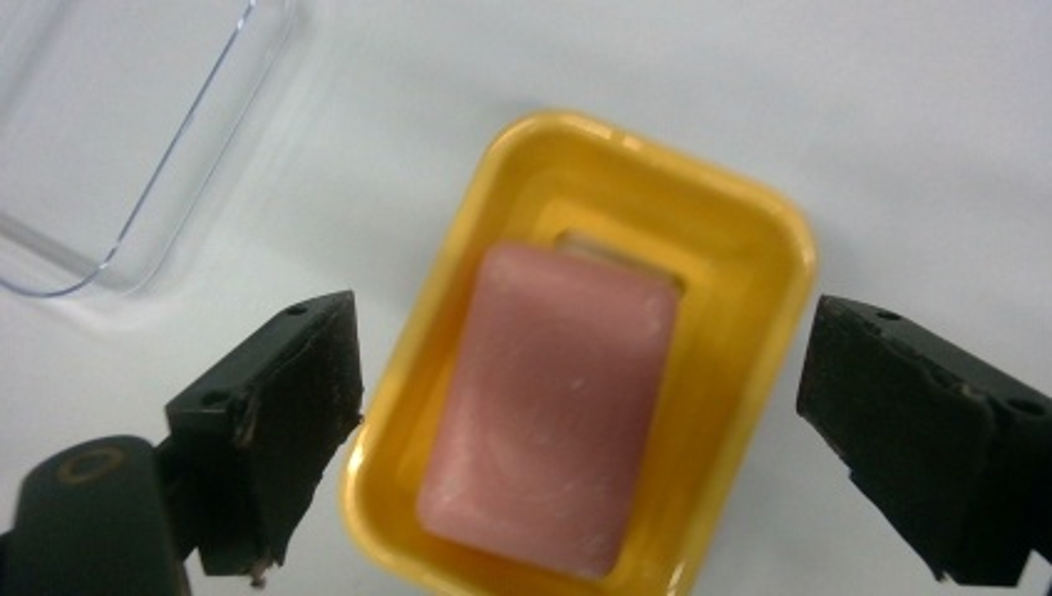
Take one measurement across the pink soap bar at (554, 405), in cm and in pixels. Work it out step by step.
Physical size ≈ 4.9 cm
Endpoints: (452, 378), (646, 430)
Size in pixels = √((646 - 452)² + (430 - 378)²) = 201 px
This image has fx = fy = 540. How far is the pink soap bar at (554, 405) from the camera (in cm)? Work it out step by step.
Distance = focal length × physical size / size in pixels = 540 × 4.9 / 201 = 13.2 cm
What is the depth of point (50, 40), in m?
0.195
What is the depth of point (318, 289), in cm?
18.1
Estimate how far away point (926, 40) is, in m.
0.177
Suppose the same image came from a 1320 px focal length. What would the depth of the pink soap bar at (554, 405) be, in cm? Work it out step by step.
Distance = focal length × physical size / size in pixels = 1320 × 4.9 / 201 = 32.2 cm
